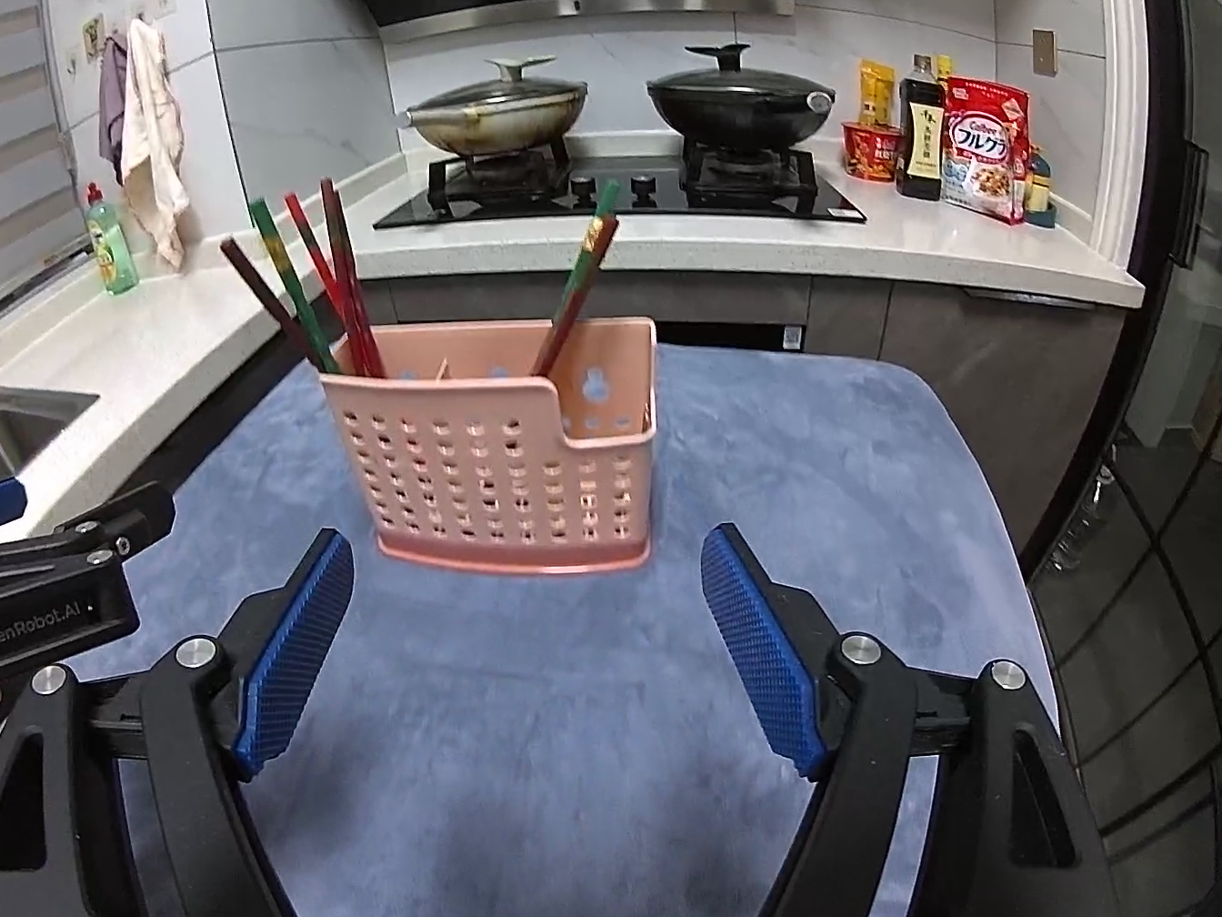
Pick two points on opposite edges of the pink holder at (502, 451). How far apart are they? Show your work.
Physical size ≈ 16.1 cm
Edge pixels: (487, 322), (494, 573)
Size in the image = √((494 - 487)² + (573 - 322)²) = 251 px
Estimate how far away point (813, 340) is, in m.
0.711
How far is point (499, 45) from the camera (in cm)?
107.5
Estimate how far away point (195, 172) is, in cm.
75.6
